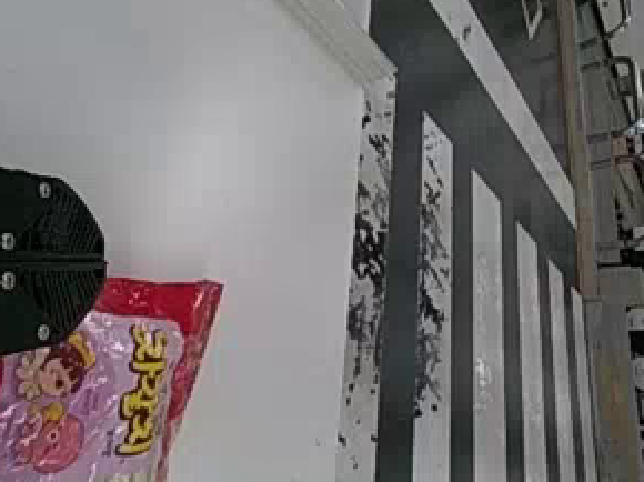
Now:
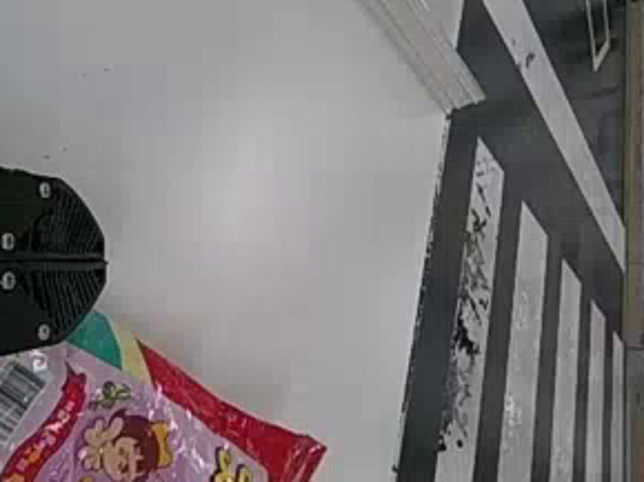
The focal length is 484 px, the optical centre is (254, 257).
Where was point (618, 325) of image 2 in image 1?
[575, 280]
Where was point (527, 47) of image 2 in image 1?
[463, 21]
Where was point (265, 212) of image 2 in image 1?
[186, 191]
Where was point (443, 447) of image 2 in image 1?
[418, 413]
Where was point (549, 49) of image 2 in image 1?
[485, 21]
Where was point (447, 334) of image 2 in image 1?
[412, 304]
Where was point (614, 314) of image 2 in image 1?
[570, 270]
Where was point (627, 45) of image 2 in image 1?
[558, 12]
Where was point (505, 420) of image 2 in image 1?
[476, 381]
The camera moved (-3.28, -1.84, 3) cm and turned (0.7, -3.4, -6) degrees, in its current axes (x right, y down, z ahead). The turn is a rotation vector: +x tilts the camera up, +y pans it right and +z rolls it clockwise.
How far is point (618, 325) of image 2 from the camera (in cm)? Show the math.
In image 1: (575, 280)
Lens distortion: small
With the camera's turn undone = (575, 280) rotated by (-0.7, 3.4, 6) degrees = (614, 323)
Parallax in x = 614 - 618 = -4 px, too small to triangulate
Depth by eye ≈ 500.3 cm
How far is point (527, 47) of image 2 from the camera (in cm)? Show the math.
In image 1: (463, 21)
Lens distortion: small
With the camera's turn undone = (463, 21) rotated by (-0.7, 3.4, 6) degrees = (521, 47)
Parallax in x = 521 - 527 = -6 px, too small to triangulate
Depth by eye ≈ 330.8 cm
